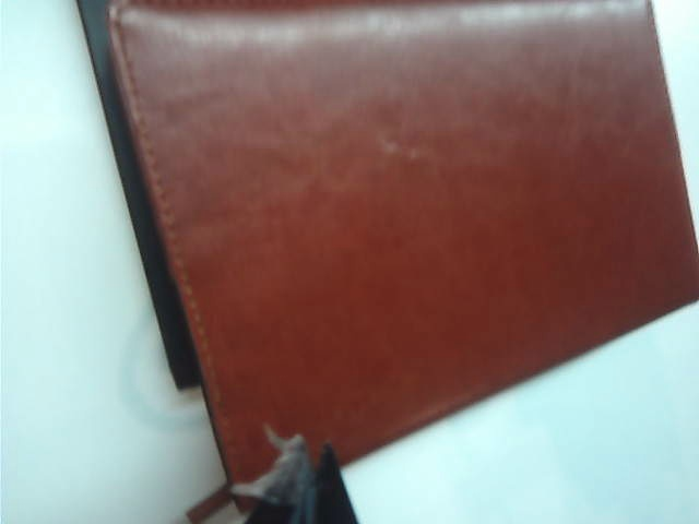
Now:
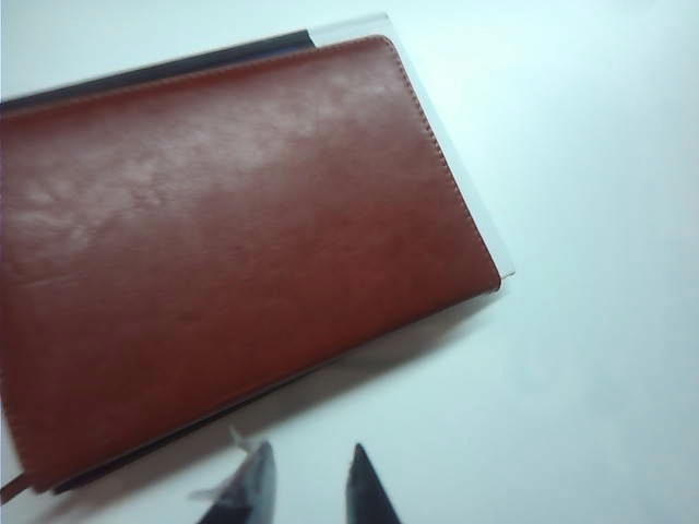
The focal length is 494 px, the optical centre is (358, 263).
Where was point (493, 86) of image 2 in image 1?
[668, 23]
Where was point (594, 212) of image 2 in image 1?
out of view
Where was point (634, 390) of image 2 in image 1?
out of view
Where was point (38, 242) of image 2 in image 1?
[248, 59]
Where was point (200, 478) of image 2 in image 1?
hidden
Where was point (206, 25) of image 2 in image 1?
out of view
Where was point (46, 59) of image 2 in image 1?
out of view
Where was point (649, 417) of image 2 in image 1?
out of view
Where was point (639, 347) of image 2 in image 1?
out of view
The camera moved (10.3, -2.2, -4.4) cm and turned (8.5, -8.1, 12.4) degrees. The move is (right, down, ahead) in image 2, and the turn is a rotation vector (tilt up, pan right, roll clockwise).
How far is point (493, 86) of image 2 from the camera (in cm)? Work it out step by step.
Match in image 1: (668, 23)
Lens distortion: small
Without the rotation = (668, 23) rotated by (-8.5, 8.1, -12.4) degrees = (692, 22)
Shift in x = 692 - 493 = 199 px
Pixels from centre = 692 - 358 = 334 px
Depth = (focal length * move right - pixels from centre * move ahead) / shift = (494 * 10.3 - 334 * (-4.4)) / 199 = (5088.2 - (-1469.6)) / 199 = 6557.8 / 199 = 33.0 cm
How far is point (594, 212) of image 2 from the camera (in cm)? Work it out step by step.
Match in image 1: out of view, so can't triangulate
Depth by eye: about 32.3 cm
